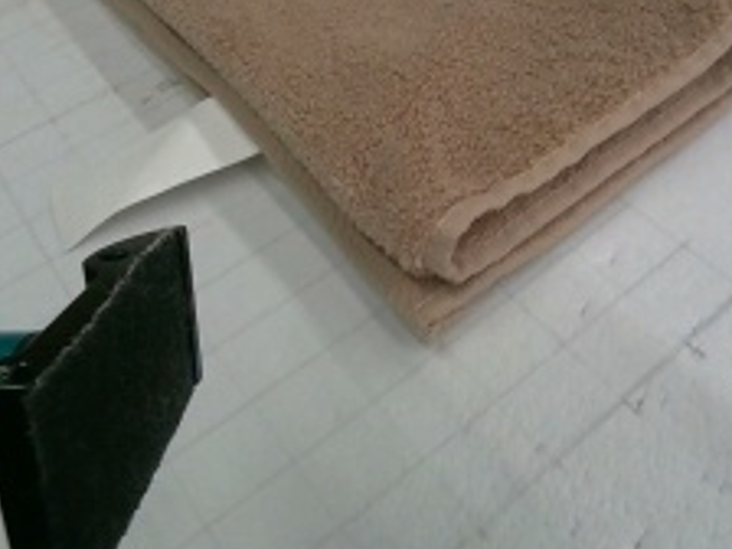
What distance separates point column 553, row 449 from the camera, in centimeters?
Approximately 16.5 cm.
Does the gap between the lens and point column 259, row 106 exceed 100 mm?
Yes.
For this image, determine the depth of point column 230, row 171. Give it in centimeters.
Approximately 22.6 cm.
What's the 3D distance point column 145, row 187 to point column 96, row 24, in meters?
Approximately 0.100 m.
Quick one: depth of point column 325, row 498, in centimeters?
Approximately 16.5 cm.
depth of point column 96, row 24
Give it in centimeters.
Approximately 27.9 cm.
